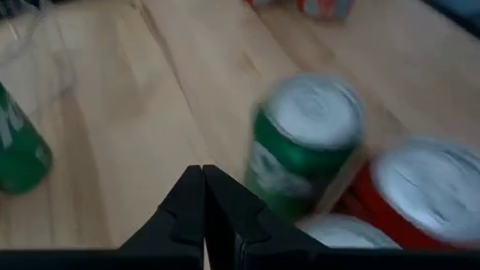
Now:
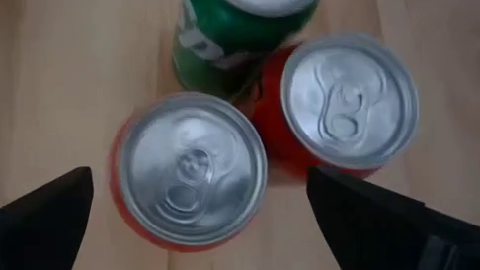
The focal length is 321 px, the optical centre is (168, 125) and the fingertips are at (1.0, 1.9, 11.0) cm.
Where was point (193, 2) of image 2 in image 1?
[272, 152]
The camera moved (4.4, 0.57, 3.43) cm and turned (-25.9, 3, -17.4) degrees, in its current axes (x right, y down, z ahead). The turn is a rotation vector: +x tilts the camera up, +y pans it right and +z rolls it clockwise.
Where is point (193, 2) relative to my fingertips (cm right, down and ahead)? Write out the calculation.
In image 1: (272, 152)
Lens distortion: small
Without the rotation = (272, 152) rotated by (25.9, -3, 17.4) degrees = (267, 34)
Parallax in x = 267 - 193 = 74 px
Pixels from centre = 267 - 168 = 99 px
Depth = (focal length * move right - pixels from centre * move ahead) / parallax = (321 * 4.4 - 99 * 3.43) / 74 = (1412.4 - 339.57) / 74 = 1072.83 / 74 = 14.5 cm
Right of the camera = (x - centre x) * depth / focal length = (193 - 168) * 14.5 / 321 = 1.1 cm
Down from the camera = (y - centre y) * depth / focal length = (2 - 125) * 14.5 / 321 = -5.6 cm
Offset = (right, down, depth) - fingertips = (1.1, -5.6, 14.5) - (1.0, 1.9, 11.0) = (0.1, -7.5, 3.5) cm
Is that point where the fingertips would close? no
